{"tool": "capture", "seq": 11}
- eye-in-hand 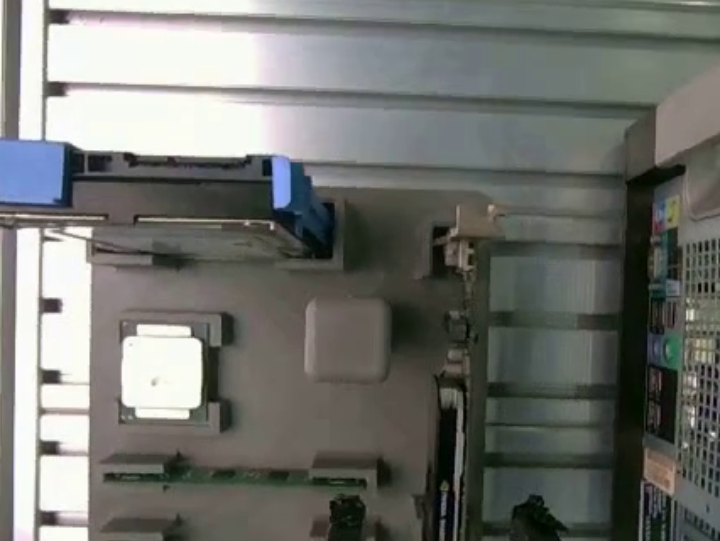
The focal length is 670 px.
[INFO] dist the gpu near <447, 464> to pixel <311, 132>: 197 mm.
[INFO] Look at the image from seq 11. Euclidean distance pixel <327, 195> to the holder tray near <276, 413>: 122 mm.
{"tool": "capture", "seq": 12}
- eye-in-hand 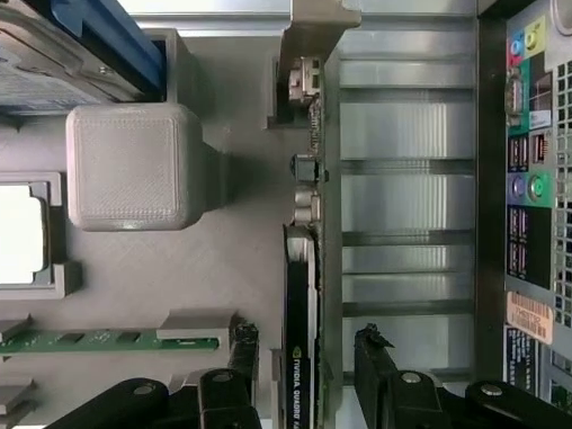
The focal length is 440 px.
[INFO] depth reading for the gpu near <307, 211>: 169 mm.
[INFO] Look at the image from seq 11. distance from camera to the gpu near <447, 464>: 286 mm.
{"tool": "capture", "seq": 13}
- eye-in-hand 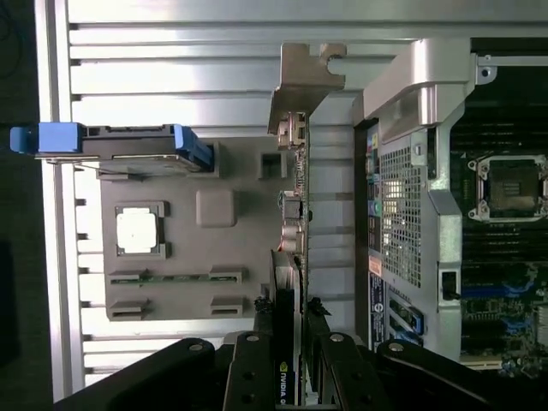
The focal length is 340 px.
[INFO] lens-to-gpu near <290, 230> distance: 154 mm.
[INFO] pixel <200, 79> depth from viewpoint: 387 mm.
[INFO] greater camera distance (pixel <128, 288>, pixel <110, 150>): Pixel <128, 288>.
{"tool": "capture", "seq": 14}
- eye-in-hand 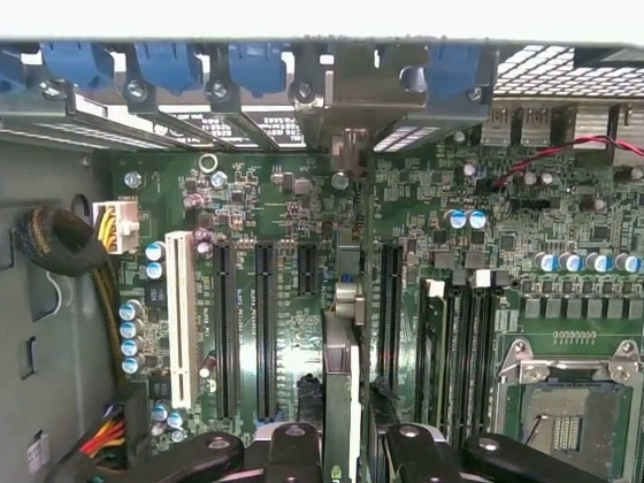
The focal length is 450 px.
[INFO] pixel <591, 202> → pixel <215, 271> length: 184 mm.
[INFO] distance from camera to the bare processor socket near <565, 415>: 230 mm.
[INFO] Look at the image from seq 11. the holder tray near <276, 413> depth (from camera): 368 mm.
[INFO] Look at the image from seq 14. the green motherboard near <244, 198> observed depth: 221 mm.
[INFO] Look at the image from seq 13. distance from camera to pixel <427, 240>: 244 mm.
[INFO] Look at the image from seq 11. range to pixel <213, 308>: 371 mm.
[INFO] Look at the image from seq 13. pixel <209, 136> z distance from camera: 390 mm.
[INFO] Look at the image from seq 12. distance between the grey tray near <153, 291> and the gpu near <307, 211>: 117 mm.
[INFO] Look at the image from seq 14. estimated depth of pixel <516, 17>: 68 mm.
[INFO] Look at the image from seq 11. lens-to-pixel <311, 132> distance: 379 mm.
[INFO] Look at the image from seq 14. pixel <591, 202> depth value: 215 mm.
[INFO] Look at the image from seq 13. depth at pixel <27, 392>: 1329 mm.
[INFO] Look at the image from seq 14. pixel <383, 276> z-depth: 223 mm.
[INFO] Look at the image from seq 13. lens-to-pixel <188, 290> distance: 389 mm.
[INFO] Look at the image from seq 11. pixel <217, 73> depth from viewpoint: 384 mm.
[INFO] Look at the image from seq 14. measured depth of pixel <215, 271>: 223 mm.
